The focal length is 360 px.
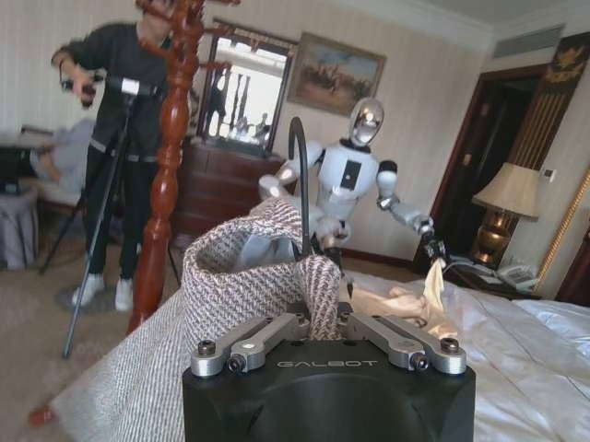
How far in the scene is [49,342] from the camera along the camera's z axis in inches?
66.92

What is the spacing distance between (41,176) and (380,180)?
2.42 meters

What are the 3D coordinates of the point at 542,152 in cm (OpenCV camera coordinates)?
(176.5, -52.8, 259.1)

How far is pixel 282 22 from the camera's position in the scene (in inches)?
124.69

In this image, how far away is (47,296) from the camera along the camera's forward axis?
2.02 meters

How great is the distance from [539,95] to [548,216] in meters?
0.96

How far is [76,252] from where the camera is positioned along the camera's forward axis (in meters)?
2.56

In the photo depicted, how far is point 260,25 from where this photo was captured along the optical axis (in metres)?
3.15

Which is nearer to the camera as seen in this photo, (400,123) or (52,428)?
(52,428)

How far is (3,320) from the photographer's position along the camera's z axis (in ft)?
5.77

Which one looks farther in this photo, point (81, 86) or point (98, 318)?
point (98, 318)

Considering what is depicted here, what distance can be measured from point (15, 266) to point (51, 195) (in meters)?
0.65

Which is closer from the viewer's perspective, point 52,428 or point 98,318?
point 52,428

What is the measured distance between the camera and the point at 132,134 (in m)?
1.82

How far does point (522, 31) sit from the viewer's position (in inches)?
119.76

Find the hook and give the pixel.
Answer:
[304, 188]

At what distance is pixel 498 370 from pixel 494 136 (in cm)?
292.2

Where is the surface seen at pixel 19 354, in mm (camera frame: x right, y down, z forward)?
(-1227, 569, 1593)
